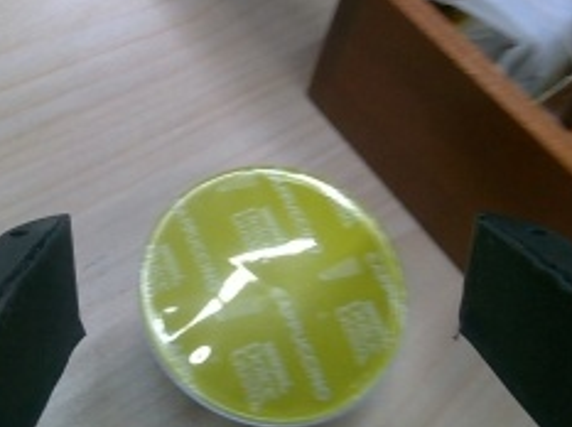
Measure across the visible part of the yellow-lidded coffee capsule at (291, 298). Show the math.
True span ≈ 4.7 cm
Edges: (143, 298), (403, 298)
Span in pixels = 403 − 143 = 260 px
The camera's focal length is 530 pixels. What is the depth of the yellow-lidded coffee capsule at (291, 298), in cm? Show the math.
Distance = focal length × true span / span in pixels = 530 × 4.7 / 260 = 9.6 cm
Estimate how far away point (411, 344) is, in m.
0.139
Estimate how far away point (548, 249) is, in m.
0.078
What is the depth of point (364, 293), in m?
0.099
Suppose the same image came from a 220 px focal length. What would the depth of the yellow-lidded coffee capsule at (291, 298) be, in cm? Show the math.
Distance = focal length × true span / span in pixels = 220 × 4.7 / 260 = 4.0 cm
